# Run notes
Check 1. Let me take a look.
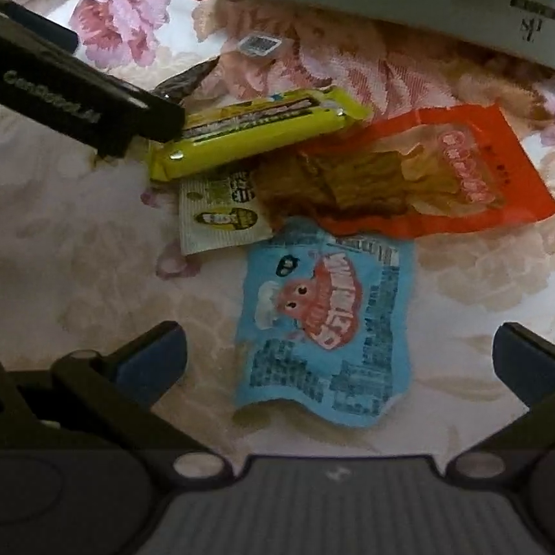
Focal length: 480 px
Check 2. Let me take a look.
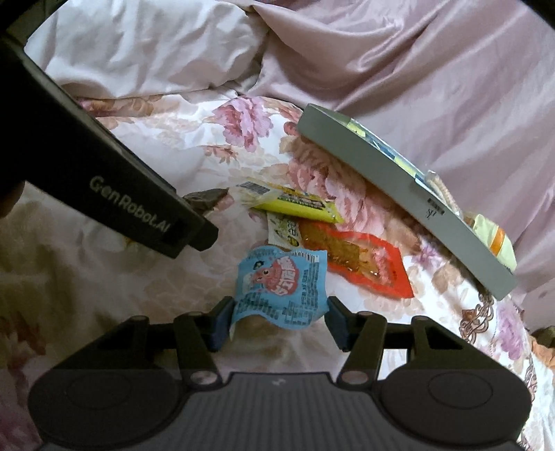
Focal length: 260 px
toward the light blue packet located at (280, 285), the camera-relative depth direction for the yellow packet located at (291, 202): closer
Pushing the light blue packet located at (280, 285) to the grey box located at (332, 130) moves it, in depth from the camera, farther
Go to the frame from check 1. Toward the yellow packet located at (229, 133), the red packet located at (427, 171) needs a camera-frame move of 91 mm to the left, 18 mm up and 1 mm back.
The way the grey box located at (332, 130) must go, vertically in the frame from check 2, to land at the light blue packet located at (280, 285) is down.
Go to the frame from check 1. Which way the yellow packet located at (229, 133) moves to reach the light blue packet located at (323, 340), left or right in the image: right.
